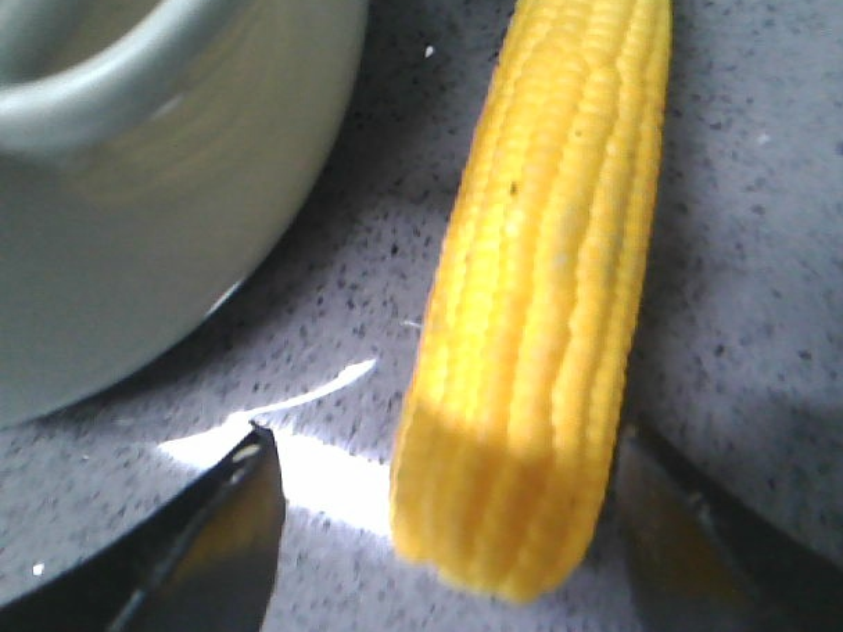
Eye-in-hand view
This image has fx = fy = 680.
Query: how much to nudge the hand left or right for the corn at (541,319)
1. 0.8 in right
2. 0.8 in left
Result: 1
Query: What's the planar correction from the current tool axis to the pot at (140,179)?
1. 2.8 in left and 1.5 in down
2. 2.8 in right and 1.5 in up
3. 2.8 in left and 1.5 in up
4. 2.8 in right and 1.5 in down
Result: 3
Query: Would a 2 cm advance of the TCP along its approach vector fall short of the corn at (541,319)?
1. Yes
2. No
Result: 1
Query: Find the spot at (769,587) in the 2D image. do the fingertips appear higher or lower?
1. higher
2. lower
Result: 1
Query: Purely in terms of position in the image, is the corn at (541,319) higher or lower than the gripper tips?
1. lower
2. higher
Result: 2
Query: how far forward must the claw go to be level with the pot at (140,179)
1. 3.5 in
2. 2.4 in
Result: 2
